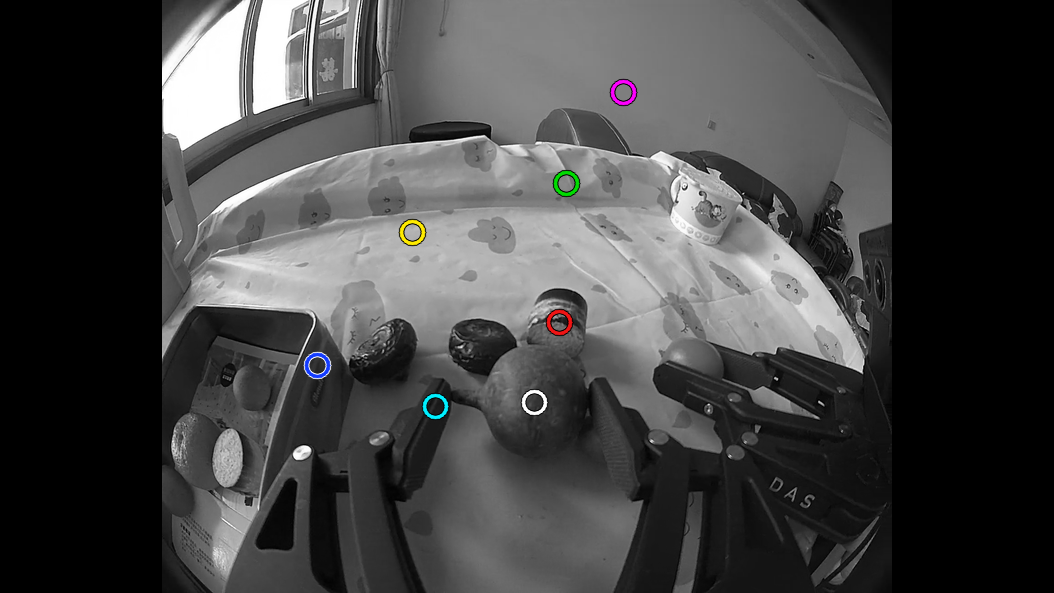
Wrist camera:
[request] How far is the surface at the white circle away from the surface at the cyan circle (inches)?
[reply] 1.4 in.
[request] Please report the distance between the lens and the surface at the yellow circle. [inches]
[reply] 9.7 in.
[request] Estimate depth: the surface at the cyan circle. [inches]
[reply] 3.7 in.
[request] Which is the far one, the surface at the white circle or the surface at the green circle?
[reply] The surface at the green circle.
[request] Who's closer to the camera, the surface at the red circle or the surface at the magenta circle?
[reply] The surface at the red circle.
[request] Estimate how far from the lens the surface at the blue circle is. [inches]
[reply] 4.0 in.
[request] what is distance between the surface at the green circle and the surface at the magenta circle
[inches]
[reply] 91.2 in.
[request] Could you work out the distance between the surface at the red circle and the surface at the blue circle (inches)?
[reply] 4.8 in.
